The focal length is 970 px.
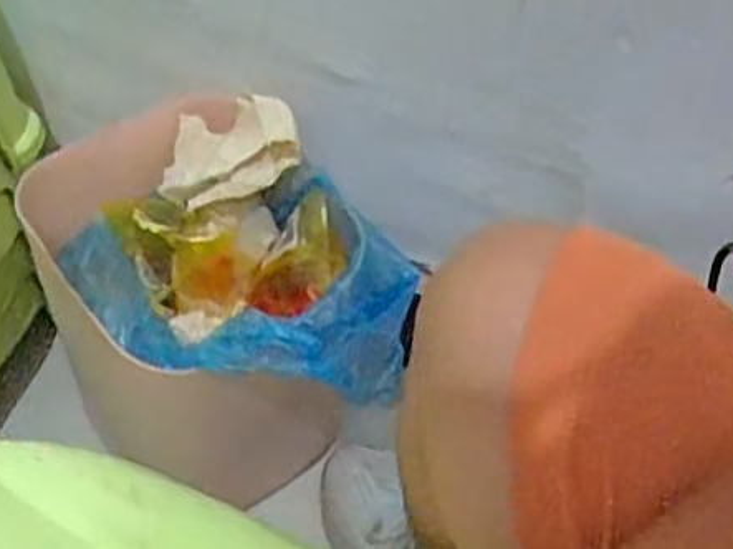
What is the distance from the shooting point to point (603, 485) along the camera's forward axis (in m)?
0.37

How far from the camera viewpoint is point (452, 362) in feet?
1.34

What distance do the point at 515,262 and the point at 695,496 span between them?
116 millimetres

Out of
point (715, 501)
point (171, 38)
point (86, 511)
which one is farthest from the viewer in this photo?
point (171, 38)

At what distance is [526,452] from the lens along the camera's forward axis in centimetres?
38.1

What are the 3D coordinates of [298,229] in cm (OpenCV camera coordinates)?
(-4.7, -3.1, 66.9)

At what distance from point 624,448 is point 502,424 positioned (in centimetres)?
4.8

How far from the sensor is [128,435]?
30.71 inches

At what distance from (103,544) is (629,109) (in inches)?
17.53

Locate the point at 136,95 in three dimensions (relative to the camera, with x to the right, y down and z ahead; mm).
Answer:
(-195, -153, 821)

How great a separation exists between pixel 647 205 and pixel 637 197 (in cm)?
1.0

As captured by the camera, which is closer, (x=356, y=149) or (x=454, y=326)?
(x=454, y=326)

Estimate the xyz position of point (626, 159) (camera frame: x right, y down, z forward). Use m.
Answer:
(0.191, -0.084, 0.716)

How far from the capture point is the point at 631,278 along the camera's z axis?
41.0 cm

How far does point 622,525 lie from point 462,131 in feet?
1.34

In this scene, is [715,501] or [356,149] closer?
[715,501]

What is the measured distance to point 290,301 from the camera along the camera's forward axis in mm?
703

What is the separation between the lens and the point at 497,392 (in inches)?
15.33

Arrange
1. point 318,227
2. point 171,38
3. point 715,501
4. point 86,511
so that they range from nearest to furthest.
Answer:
point 715,501
point 86,511
point 318,227
point 171,38

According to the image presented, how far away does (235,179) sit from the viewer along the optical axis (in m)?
0.71

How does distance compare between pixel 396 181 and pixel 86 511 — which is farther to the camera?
pixel 396 181

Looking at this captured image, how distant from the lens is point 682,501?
1.176 feet

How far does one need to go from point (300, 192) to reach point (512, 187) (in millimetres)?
176
